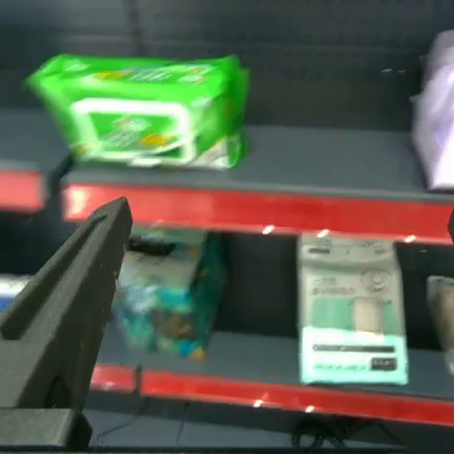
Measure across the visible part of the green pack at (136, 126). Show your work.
Real size ≈ 11.0 cm
Endpoints: (136, 166), (137, 59)
Apparent size = √((137 − 136)² + (166 − 59)²) = 107 px
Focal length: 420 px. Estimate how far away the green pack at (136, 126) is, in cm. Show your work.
Distance = focal length × real size ÷ apparent size = 420 × 11.0 ÷ 107 = 43.2 cm
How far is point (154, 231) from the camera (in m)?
0.674
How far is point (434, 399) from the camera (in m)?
0.671
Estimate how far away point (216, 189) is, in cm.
42.4
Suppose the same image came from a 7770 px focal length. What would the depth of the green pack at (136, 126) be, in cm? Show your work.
Distance = focal length × real size ÷ apparent size = 7770 × 11.0 ÷ 107 = 798.8 cm
